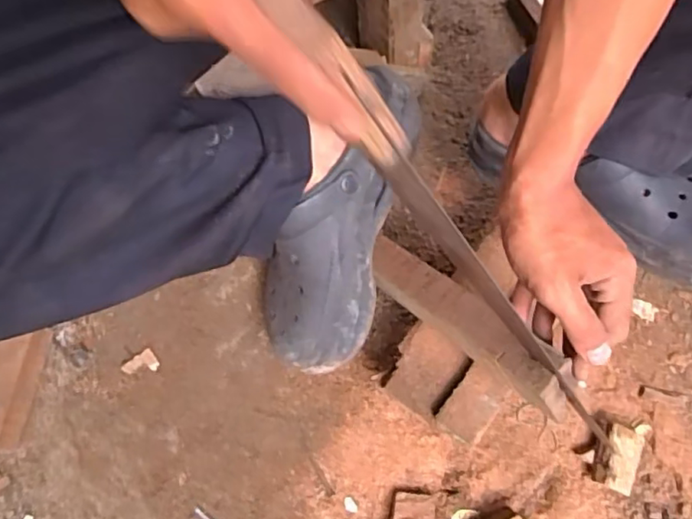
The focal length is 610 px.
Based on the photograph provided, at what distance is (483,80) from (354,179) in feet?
0.973

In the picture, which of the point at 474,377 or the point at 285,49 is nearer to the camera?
the point at 285,49

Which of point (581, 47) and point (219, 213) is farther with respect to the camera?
point (219, 213)

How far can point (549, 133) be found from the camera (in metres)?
0.336

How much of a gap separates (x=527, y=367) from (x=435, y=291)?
4.20 inches

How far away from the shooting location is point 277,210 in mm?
485

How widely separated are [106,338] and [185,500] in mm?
181

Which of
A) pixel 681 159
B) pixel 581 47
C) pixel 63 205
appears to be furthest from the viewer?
pixel 681 159

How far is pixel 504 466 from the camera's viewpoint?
58.0 cm

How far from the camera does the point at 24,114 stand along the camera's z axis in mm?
328

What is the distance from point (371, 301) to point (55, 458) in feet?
1.102

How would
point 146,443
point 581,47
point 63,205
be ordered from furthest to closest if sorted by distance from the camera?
point 146,443, point 63,205, point 581,47

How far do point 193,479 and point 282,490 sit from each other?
0.274ft

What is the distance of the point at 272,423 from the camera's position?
59.4 cm

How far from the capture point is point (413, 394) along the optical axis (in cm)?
51.6

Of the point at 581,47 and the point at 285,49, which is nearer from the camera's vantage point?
the point at 285,49

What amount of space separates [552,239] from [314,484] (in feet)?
1.134

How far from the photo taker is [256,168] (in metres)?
0.466

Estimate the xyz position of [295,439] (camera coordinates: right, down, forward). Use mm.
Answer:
(-46, 173, 588)

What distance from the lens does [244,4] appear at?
240mm

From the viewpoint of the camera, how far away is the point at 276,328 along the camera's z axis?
55.1cm

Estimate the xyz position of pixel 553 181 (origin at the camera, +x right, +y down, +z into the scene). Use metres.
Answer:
(0.122, -0.045, 0.350)

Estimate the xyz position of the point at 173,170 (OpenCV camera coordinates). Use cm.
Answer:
(-11.9, -6.2, 44.3)
